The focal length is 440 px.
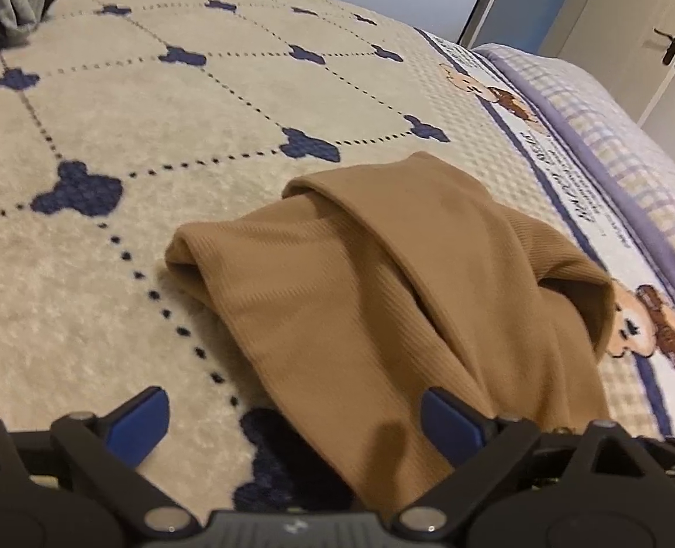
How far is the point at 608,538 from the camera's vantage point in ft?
0.161

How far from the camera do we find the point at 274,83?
0.467 meters

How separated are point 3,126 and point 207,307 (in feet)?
0.815

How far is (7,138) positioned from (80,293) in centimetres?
17.9

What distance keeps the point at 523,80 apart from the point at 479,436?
1.119 m

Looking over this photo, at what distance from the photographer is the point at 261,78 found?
46.7cm

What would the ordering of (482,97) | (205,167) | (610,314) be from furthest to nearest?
(482,97) > (205,167) > (610,314)

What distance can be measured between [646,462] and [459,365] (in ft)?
0.321

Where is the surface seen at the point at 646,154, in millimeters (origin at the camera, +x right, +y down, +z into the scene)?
(726, -281, 806)

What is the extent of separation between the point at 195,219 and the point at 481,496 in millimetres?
241

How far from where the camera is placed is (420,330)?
0.568 ft

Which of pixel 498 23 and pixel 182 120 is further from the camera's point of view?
pixel 498 23

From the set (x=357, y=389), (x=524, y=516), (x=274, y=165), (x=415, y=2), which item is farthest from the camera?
(x=415, y=2)

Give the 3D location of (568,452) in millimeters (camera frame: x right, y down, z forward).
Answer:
(53, 39, 83)

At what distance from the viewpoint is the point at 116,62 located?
1.293 feet

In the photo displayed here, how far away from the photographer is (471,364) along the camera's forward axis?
16.8 centimetres

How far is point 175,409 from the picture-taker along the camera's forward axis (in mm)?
178

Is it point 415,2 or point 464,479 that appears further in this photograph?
point 415,2

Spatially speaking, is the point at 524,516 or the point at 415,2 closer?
the point at 524,516

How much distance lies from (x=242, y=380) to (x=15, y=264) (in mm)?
142

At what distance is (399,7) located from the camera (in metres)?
1.433

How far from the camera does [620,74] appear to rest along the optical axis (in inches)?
64.62

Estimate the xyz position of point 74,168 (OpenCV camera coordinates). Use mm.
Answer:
(-180, -75, 257)
